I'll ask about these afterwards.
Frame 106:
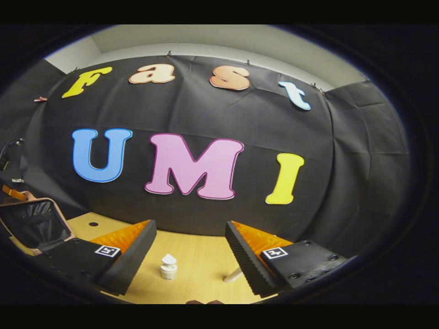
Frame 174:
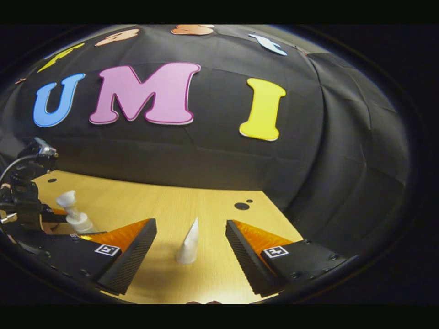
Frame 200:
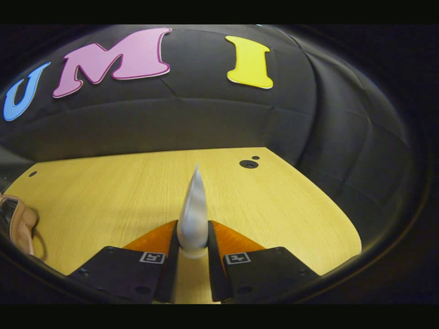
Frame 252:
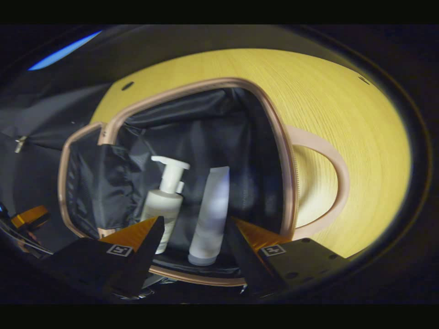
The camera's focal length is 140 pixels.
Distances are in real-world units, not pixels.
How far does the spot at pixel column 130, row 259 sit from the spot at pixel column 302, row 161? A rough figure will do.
27 cm
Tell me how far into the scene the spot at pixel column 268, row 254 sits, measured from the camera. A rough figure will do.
7 cm
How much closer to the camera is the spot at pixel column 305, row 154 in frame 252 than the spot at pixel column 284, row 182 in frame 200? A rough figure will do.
15 cm
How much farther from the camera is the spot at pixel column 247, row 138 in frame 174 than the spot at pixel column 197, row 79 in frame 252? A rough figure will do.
23 cm
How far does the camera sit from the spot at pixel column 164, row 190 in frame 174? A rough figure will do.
52 cm
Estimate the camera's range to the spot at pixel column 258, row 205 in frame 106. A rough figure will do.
64 cm
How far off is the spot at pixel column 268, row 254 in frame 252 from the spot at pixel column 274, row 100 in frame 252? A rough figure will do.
29 cm
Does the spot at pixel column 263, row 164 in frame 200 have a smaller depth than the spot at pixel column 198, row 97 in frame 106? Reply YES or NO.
YES
